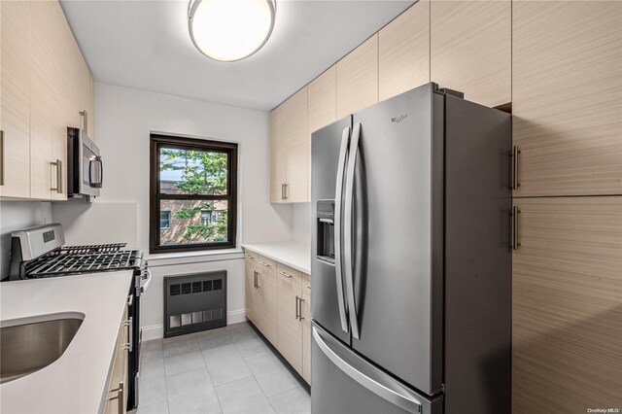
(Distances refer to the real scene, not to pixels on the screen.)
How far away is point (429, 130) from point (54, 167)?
5.80 ft

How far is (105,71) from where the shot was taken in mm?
2467

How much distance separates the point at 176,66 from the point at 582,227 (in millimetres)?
2705

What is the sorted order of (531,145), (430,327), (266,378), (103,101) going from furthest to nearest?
(103,101) → (266,378) → (531,145) → (430,327)

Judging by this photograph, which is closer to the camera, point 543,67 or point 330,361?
point 543,67

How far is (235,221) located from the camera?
138 inches

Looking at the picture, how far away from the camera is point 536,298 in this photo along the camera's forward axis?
3.67 feet

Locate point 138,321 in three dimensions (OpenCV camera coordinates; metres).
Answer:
(-1.13, 0.75, 1.94)

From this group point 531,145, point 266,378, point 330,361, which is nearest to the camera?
point 531,145

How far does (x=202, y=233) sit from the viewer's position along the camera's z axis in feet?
11.0

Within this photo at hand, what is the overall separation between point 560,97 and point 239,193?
9.72 feet

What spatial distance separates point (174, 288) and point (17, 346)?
6.32 ft

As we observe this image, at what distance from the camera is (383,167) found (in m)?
1.14

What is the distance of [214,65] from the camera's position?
2.35 m

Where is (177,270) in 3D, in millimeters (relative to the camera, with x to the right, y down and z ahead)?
(-1361, 648, 3010)

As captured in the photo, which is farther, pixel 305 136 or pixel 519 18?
pixel 305 136

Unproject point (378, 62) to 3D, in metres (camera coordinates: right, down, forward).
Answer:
(0.43, -0.91, 1.87)

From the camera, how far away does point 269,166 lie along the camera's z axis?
3559 millimetres

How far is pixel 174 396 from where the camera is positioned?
202cm

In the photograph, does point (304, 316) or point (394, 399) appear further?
point (304, 316)

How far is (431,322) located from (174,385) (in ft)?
6.67

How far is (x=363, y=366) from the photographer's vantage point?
3.98 feet

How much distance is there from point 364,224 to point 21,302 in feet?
4.87
